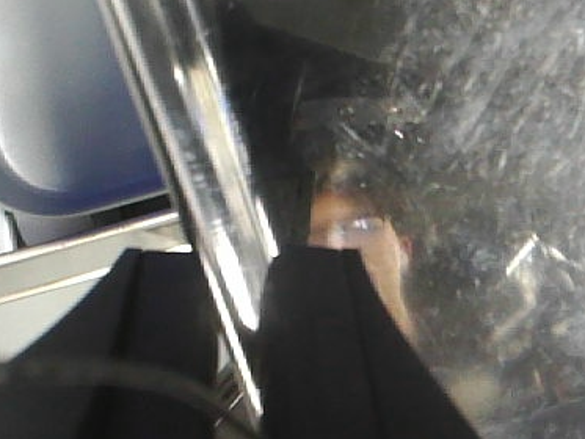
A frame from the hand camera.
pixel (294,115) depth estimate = 7.1 inches
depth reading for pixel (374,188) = 7.3 inches
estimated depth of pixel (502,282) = 7.6 inches
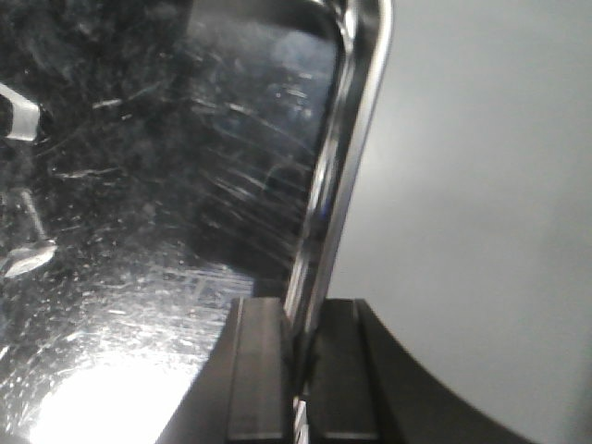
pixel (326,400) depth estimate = 3.2 inches
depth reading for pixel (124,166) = 5.8 inches
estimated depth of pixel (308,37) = 5.6 inches
